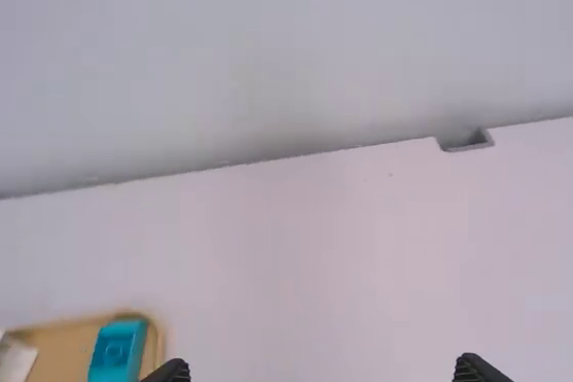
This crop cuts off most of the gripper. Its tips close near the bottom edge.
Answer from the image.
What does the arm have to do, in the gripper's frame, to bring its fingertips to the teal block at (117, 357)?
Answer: 160mm to the left, then 153mm down, then 168mm forward
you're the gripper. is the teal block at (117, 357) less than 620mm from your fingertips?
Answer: yep
